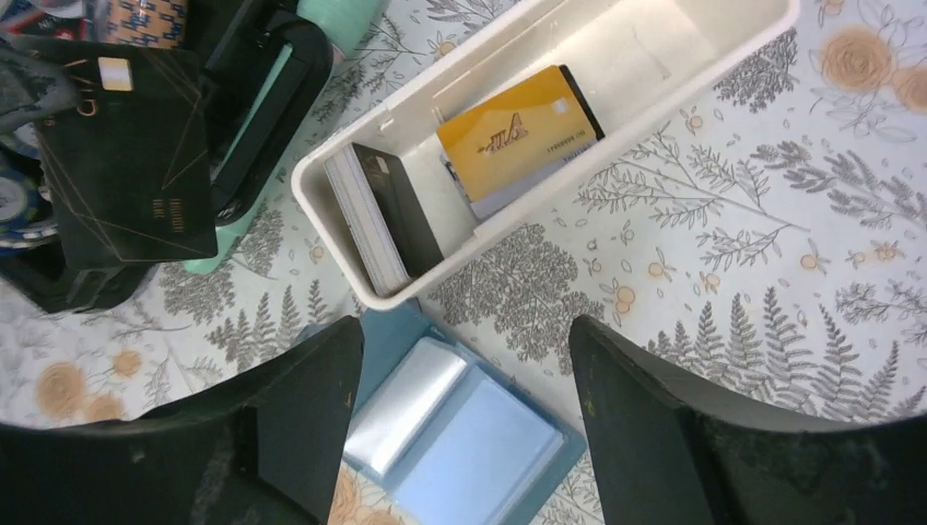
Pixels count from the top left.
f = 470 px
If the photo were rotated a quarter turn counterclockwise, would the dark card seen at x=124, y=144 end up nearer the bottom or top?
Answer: Bottom
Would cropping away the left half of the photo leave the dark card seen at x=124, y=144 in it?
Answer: No
